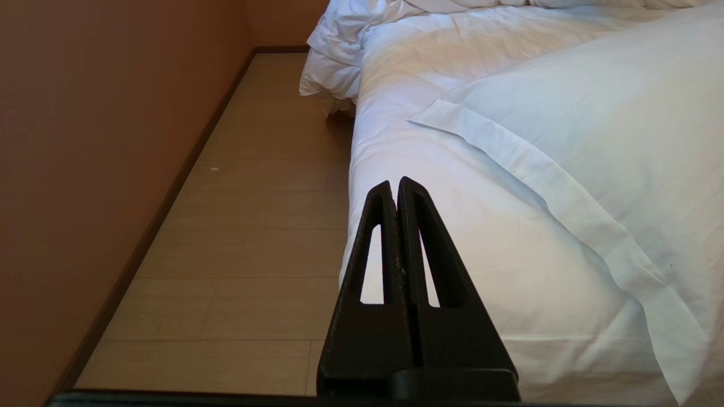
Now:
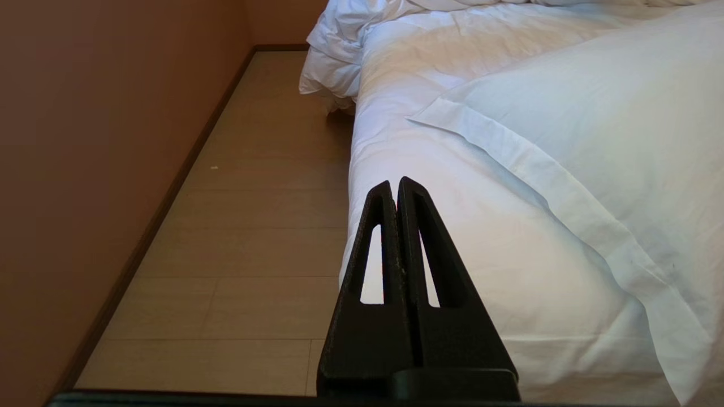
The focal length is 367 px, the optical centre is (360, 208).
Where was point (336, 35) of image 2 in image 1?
[336, 37]
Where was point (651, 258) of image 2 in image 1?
[649, 258]
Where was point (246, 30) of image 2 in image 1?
[246, 32]
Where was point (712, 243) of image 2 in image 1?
[710, 243]
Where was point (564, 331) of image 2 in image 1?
[563, 331]
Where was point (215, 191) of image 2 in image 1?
[215, 192]
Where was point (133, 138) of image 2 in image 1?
[134, 139]
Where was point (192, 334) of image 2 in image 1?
[192, 335]
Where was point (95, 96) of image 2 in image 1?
[96, 98]
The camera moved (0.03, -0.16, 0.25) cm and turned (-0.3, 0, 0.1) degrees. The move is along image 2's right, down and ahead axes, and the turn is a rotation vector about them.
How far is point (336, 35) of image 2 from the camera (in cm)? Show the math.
Same point in image 1: (336, 37)
Lens distortion: small
With the camera's turn undone = (336, 37) rotated by (0.3, 0, -0.1) degrees = (336, 35)
Shift in x = 336 - 336 = 0 px, too small to triangulate
Depth ~ 114.2 cm
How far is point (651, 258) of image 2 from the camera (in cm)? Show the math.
Same point in image 1: (649, 258)
Lens distortion: too large to triangulate
Depth ~ 34.1 cm
